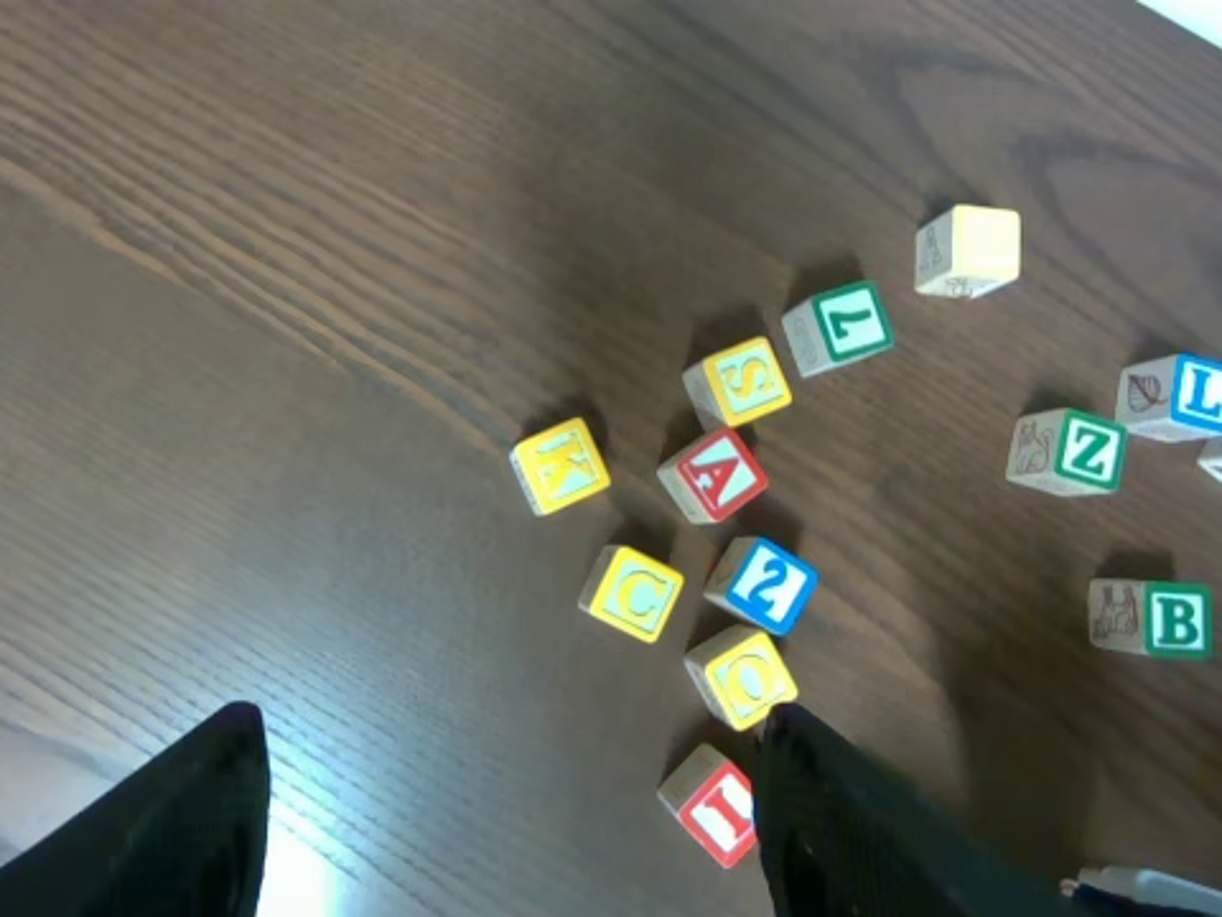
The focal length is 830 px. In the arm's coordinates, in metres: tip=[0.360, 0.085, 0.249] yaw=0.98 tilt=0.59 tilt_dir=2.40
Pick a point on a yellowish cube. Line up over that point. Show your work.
Yellowish cube: at (971, 238)
Spot straight below the gripper: (442, 613)
Error right in the image: about 0.223 m
Error up in the image: about 0.160 m
Image right, in the arm's axes = (cos(yaw), sin(yaw)) = (cos(0.98), sin(0.98)) = (0.557, 0.830)
Image up, in the arm's axes = (-sin(yaw), cos(yaw)) = (-0.830, 0.557)
Move = error right * image right + error up * image up = 0.223 * (0.557, 0.830) + 0.160 * (-0.830, 0.557) = (-0.009, 0.274) m
Goal = tip + move = (0.360, 0.085) + (-0.009, 0.274) = (0.351, 0.359) m
Distance to move = sqrt((-0.009)^2 + 0.274^2) = 0.274 m
Lined up before moving (within 0.02 m)? 0.274 >= 0.02, so no
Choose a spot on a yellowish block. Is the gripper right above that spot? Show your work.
Yellowish block: at (734, 663)
Spot straight below the gripper: (442, 613)
Error right in the image: about 0.115 m
Error up in the image: about -0.018 m
Image right, in the arm's axes = (cos(yaw), sin(yaw)) = (cos(0.98), sin(0.98)) = (0.557, 0.830)
Image up, in the arm's axes = (-sin(yaw), cos(yaw)) = (-0.830, 0.557)
Move = error right * image right + error up * image up = 0.115 * (0.557, 0.830) + (-0.018) * (-0.830, 0.557) = (0.079, 0.085) m
Goal = tip + move = (0.360, 0.085) + (0.079, 0.085) = (0.439, 0.170) m
Distance to move = sqrt(0.079^2 + 0.085^2) = 0.116 m
Lined up (within 0.02 m)? 0.116 >= 0.02, so no
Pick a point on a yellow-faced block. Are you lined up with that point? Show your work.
Yellow-faced block: at (558, 467)
Spot straight below the gripper: (442, 613)
Error right in the image: about 0.045 m
Error up in the image: about 0.059 m
Image right, in the arm's axes = (cos(yaw), sin(yaw)) = (cos(0.98), sin(0.98)) = (0.557, 0.830)
Image up, in the arm's axes = (-sin(yaw), cos(yaw)) = (-0.830, 0.557)
Move = error right * image right + error up * image up = 0.045 * (0.557, 0.830) + 0.059 * (-0.830, 0.557) = (-0.024, 0.070) m
Goal = tip + move = (0.360, 0.085) + (-0.024, 0.070) = (0.336, 0.155) m
Distance to move = sqrt((-0.024)^2 + 0.070^2) = 0.074 m
Lined up (within 0.02 m)? 0.074 >= 0.02, so no
